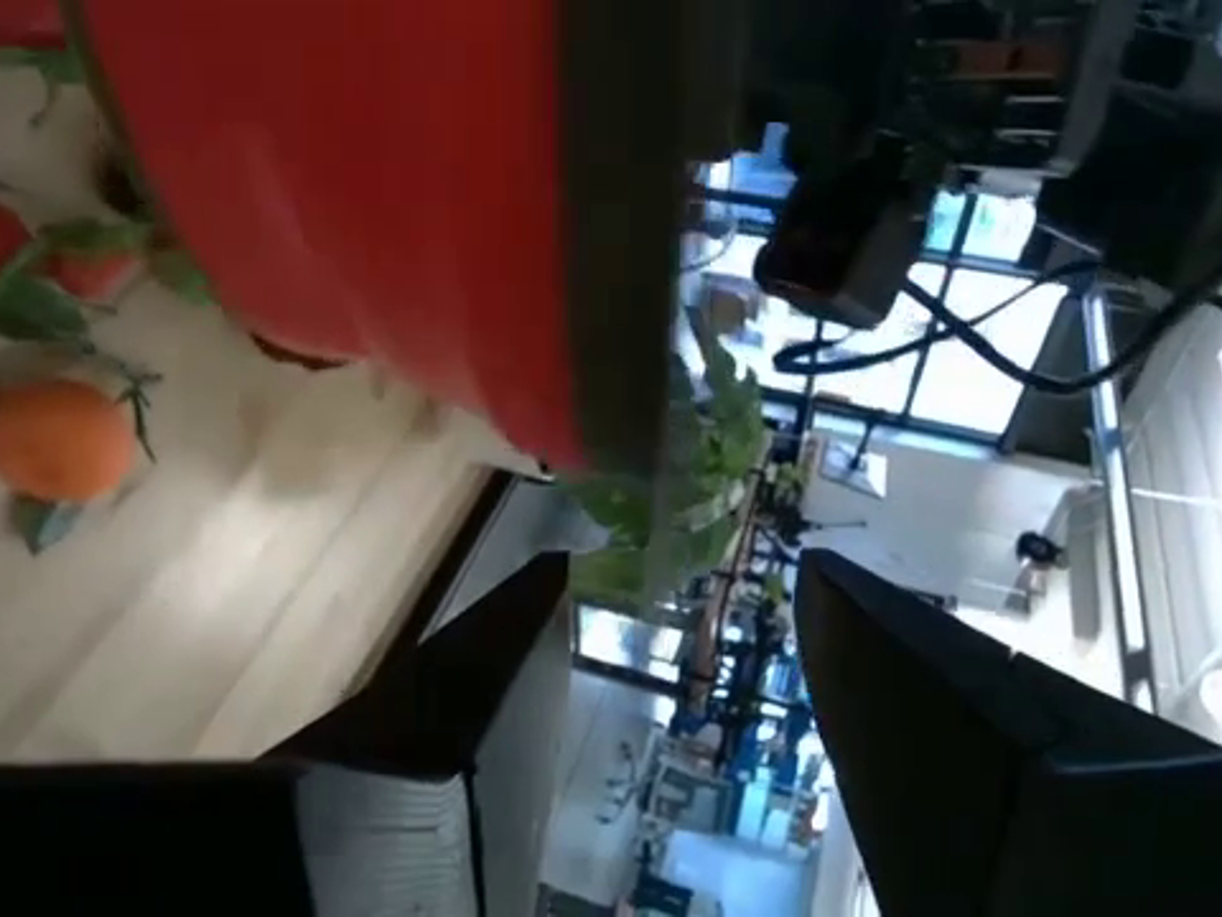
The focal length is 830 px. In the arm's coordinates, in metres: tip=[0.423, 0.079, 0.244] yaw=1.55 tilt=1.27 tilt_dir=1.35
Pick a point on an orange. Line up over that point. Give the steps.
Orange: pixel (54, 434)
Spot straight below the gripper: left of the picture
Error right in the picture ≈ 0.081 m
Error up in the picture ≈ -0.060 m
Picture right, in the arm's axes = (cos(yaw), sin(yaw)) = (cos(1.55), sin(1.55)) = (0.021, 1.000)
Picture up, in the arm's axes = (-sin(yaw), cos(yaw)) = (-1.000, 0.021)
Move = error right · picture right + error up · picture up = 0.081 · (0.021, 1.000) + (-0.060) · (-1.000, 0.021) = (0.062, 0.080) m
Target = tip + move = (0.423, 0.079) + (0.062, 0.080) = (0.485, 0.159) m
Distance to move = √(0.062² + 0.080²) = 0.101 m
Lined up before the move (within 0.02 m)? 0.101 ≥ 0.02, so no
